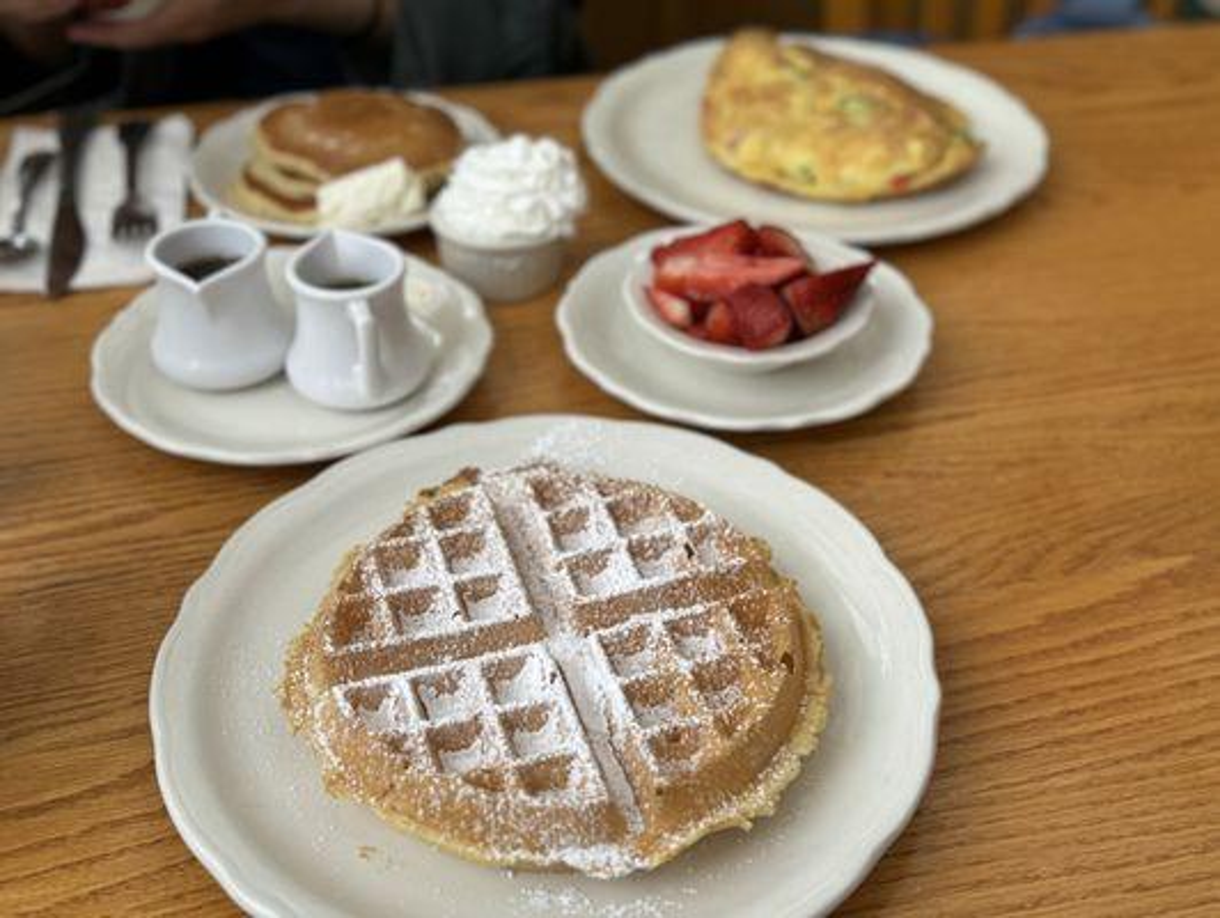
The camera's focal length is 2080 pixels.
the white bowl of strawberries at pixel (748, 294) camera depth: 99.6 centimeters
closest between the omelette at pixel (829, 125) and the waffle at pixel (560, 671): The waffle
the small syrup pitcher at pixel (354, 324) camera distance: 96.7 centimeters
the round white plate at pixel (707, 191) distance to camera: 118.4 centimeters
sensor-to-surface at (1124, 164) distance: 120.7 centimeters
range the omelette at pixel (829, 125) to the waffle at pixel (560, 671): 45.6 centimeters
measured depth of the surface at (168, 783): 79.7 centimeters
distance between the white bowl of strawberries at pixel (748, 294) and the round white plate at pixel (707, 191): 20.2 centimeters
